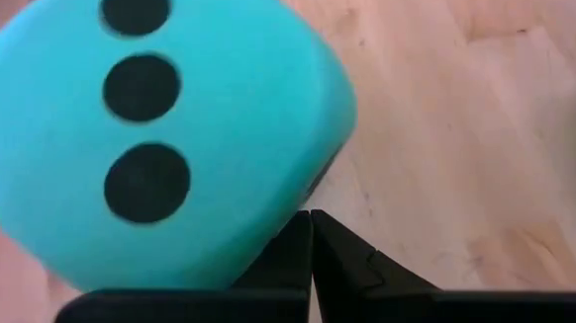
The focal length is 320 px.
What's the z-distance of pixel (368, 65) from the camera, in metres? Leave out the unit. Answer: 0.164
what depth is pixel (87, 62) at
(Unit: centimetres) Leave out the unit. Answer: 6.8
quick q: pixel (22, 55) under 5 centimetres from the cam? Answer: No.
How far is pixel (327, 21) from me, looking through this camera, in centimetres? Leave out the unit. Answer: 17.1
